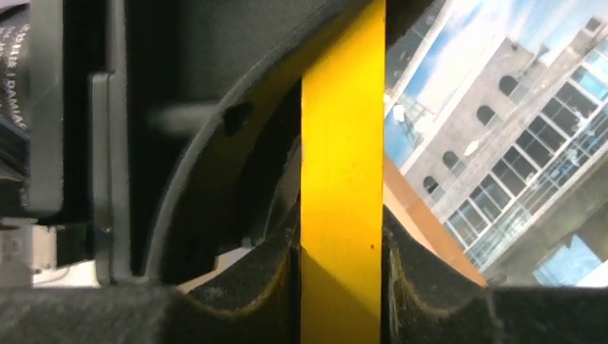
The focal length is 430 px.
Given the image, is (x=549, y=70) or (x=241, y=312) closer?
(x=241, y=312)

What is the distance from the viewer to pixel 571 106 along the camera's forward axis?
330 mm

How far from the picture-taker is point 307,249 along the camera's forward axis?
0.10 m

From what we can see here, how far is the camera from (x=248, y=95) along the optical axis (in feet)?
0.32

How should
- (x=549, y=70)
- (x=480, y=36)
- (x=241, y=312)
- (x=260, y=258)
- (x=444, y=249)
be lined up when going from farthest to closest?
(x=444, y=249) → (x=480, y=36) → (x=549, y=70) → (x=260, y=258) → (x=241, y=312)

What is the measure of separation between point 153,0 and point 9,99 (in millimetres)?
54

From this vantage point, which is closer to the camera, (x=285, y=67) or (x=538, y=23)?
(x=285, y=67)

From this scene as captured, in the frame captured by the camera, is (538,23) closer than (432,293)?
No

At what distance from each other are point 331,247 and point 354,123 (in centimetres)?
3.0

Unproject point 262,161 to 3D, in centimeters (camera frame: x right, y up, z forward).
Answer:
(-1.2, 0.3, 12.9)

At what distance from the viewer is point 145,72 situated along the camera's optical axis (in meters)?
0.10

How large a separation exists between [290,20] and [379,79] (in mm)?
25

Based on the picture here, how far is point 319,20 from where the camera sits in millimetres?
96

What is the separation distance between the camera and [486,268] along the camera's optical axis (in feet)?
1.30

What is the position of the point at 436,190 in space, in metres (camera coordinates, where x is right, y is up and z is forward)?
(0.143, -0.020, 0.446)

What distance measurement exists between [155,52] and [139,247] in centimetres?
4.6

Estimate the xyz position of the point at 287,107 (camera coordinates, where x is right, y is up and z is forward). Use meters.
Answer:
(-0.004, 0.018, 0.122)

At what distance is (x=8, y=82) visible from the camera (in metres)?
0.12

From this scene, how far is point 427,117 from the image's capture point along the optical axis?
0.46m

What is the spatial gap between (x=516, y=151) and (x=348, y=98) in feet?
1.06

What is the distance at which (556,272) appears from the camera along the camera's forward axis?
0.34 m

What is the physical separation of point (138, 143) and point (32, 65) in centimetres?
3.1

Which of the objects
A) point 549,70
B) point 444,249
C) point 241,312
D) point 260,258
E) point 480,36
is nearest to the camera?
point 241,312
